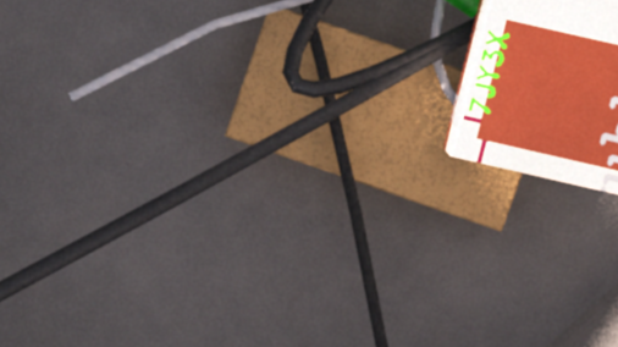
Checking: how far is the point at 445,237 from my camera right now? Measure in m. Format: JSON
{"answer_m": 0.566}

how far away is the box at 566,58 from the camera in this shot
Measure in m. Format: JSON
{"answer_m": 0.494}

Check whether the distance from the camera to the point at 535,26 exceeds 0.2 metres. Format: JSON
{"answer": true}

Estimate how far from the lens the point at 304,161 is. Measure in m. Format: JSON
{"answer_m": 0.537}

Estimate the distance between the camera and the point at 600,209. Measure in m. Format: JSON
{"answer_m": 0.566}

